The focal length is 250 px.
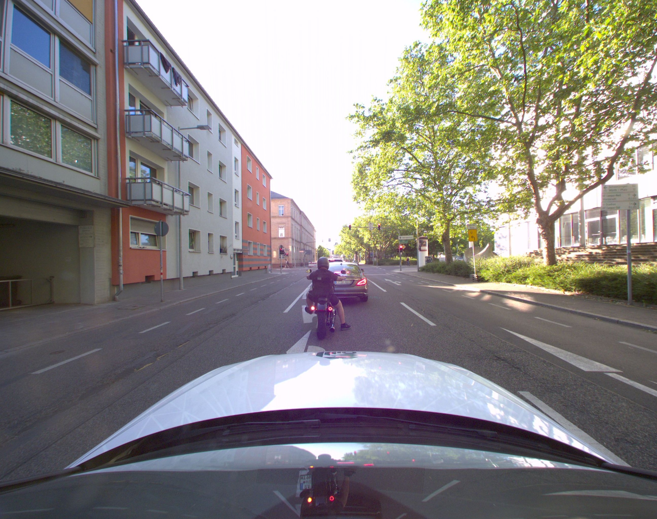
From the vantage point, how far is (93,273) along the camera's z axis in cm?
887

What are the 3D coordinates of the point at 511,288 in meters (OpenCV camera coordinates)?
(8.05, 1.35, 11.11)

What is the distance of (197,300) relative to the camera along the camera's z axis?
10471mm

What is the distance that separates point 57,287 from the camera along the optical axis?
907 centimetres

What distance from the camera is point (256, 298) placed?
10312 millimetres

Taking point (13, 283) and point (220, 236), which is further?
point (220, 236)

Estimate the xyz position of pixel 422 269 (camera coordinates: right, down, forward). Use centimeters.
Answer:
(937, 121, 2568)

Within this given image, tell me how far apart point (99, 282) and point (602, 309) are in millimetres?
16155

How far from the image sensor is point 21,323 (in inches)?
252

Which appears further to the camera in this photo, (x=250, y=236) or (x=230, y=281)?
(x=250, y=236)

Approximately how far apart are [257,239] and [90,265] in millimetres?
17582

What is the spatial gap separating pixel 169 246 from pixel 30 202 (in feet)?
17.2

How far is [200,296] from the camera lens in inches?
442

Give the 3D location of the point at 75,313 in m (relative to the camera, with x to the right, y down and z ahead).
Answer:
(-7.91, 1.67, 7.55)

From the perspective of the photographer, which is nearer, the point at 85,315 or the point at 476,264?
the point at 85,315

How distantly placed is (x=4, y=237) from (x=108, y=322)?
6.81 m

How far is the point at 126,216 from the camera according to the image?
1005 centimetres

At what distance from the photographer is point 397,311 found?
23.5ft

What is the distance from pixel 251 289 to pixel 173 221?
5.34 m

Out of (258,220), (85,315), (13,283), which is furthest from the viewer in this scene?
(258,220)

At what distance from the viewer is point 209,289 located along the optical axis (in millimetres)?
13635

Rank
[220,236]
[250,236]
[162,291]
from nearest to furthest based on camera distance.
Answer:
[162,291] → [220,236] → [250,236]

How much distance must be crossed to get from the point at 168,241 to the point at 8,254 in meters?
5.08
